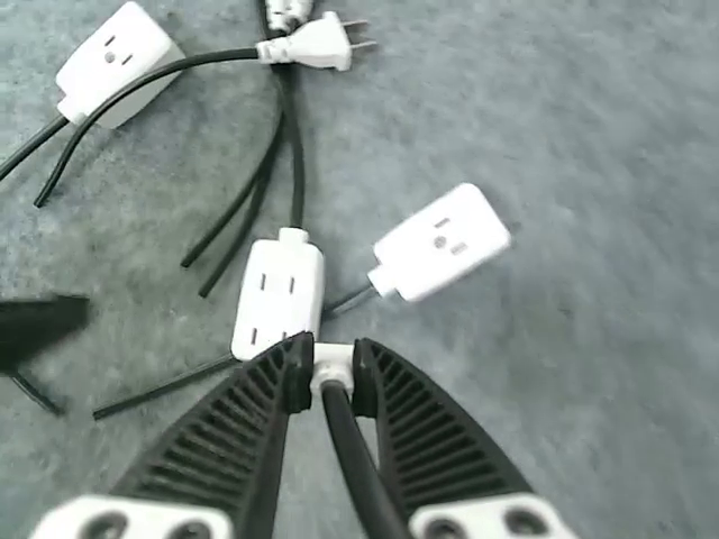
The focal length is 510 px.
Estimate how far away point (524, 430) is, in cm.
21.4
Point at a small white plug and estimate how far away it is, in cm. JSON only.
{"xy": [326, 365], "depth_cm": 12.7}
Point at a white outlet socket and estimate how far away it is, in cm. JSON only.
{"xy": [279, 295], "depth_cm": 20.3}
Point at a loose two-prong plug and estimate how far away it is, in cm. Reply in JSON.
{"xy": [321, 45], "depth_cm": 23.2}
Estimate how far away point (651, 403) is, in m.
0.211
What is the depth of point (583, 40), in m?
0.242
